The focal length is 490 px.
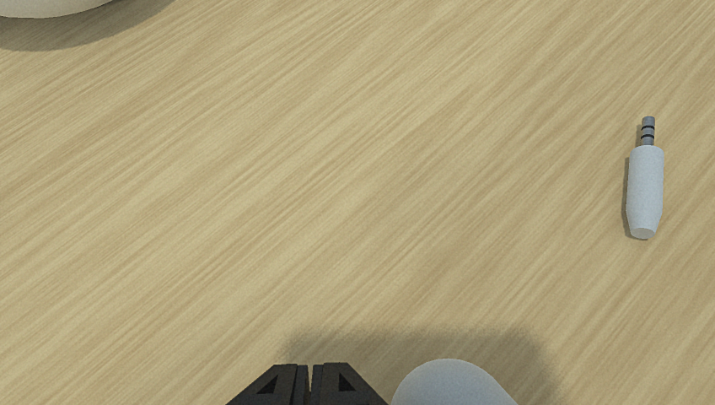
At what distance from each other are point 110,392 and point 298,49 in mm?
129

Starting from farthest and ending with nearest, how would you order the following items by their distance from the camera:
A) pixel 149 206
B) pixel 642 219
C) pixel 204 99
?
pixel 204 99 → pixel 149 206 → pixel 642 219

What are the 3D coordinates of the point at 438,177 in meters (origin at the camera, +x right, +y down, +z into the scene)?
(0.025, -0.008, 0.152)

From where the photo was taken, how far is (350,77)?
177mm

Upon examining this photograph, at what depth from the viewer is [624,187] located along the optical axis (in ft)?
0.474

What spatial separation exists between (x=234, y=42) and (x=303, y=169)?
69 millimetres

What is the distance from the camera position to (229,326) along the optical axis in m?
0.134

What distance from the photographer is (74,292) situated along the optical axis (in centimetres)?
14.4

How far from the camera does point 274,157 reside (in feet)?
0.532

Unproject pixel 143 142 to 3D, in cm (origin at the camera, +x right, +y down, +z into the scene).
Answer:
(-7.4, -2.1, 17.1)

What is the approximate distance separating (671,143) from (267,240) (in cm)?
12.6

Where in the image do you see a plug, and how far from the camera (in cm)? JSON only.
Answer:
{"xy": [645, 184], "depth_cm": 13.5}

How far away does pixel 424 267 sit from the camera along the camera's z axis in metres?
0.138

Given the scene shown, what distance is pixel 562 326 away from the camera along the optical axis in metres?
0.126

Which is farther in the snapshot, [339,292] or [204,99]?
[204,99]

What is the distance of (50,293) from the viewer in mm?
144

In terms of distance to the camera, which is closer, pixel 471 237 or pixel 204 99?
pixel 471 237

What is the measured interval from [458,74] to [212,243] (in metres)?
0.101
